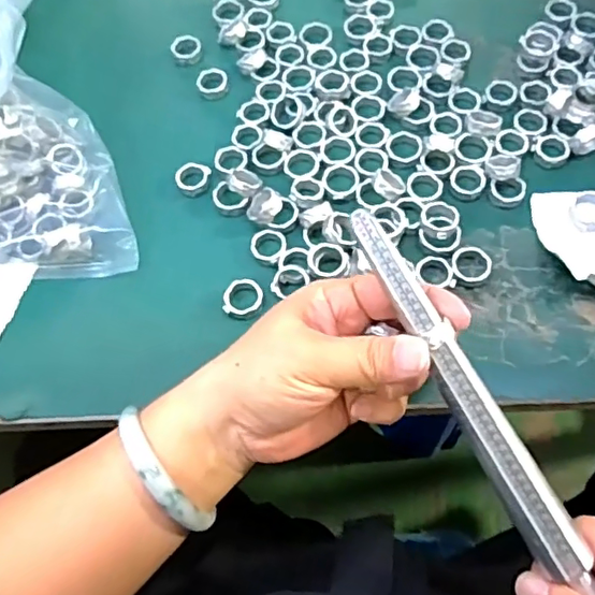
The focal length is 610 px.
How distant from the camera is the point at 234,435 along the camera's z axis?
0.28m

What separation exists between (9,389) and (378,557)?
0.23 metres

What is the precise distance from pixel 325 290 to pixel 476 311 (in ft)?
0.33

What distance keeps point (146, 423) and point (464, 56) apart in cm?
31.4

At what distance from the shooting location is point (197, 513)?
10.80 inches

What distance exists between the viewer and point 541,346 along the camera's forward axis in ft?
1.08

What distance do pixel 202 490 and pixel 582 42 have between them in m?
0.37

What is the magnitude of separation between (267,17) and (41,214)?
0.21 meters

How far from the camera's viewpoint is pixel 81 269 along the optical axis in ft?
1.20

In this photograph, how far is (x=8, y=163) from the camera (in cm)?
36.8

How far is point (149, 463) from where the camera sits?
0.883 ft

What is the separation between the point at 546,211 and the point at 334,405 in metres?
0.18

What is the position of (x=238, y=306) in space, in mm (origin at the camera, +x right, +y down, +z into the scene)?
(-33, 5, 350)

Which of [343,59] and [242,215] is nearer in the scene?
[242,215]

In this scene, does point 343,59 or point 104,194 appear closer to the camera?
point 104,194

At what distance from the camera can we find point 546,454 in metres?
1.01

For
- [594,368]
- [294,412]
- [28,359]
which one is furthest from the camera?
[28,359]

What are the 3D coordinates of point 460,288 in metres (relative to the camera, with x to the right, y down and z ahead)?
(0.092, -0.005, 0.347)

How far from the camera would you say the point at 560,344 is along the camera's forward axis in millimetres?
330

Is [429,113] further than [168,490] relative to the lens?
Yes

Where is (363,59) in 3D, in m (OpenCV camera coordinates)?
(0.045, -0.162, 0.418)

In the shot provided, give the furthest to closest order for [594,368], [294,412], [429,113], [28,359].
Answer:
[429,113]
[28,359]
[594,368]
[294,412]

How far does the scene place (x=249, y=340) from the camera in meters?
0.28
